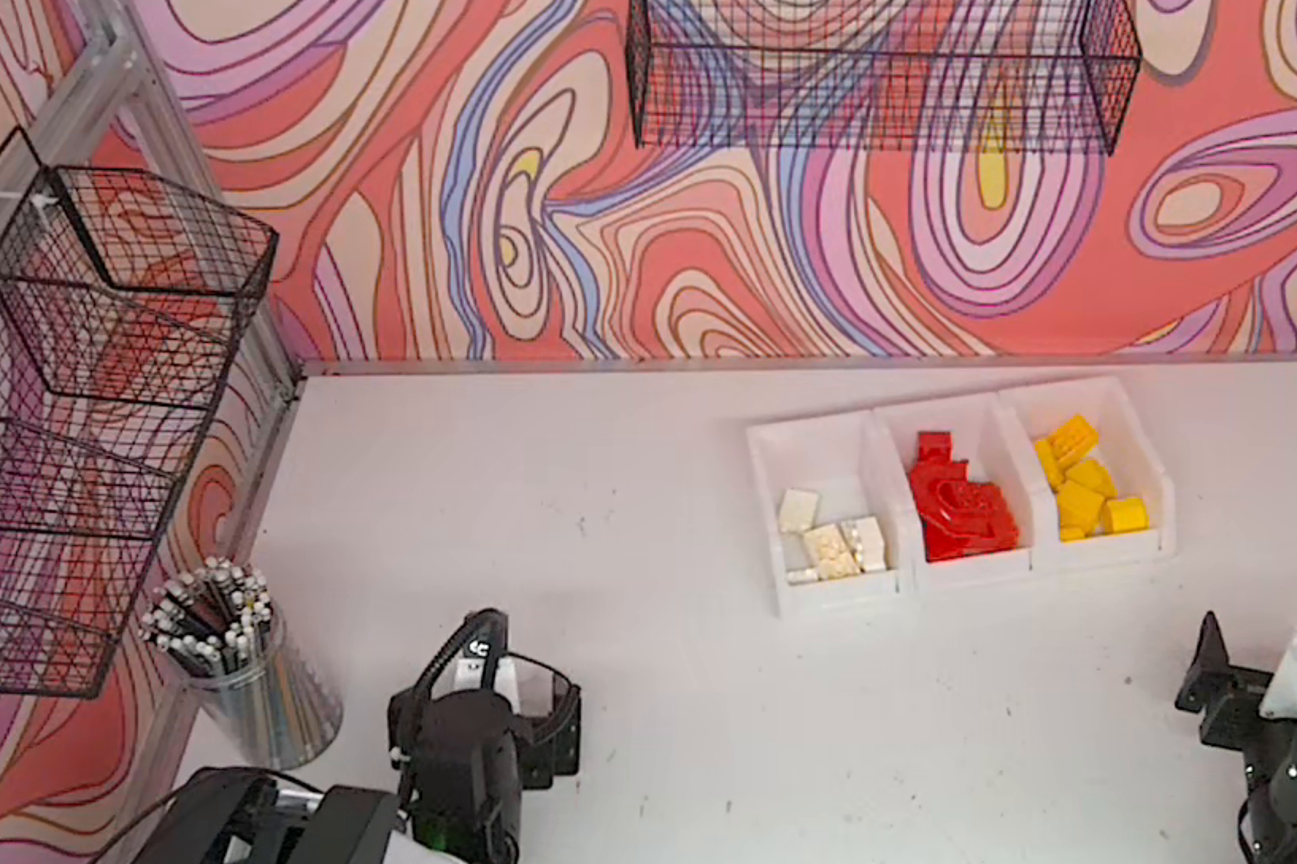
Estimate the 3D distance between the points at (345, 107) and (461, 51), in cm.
12.4
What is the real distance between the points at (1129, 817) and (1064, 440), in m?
0.371
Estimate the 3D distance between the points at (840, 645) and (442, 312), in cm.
57.1
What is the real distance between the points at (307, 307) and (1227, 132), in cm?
93.9
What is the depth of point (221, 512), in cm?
116.0
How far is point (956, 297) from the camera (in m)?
1.241
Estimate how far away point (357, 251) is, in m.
1.170
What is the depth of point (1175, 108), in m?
1.058
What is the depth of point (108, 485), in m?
0.730
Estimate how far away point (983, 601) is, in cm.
103.2
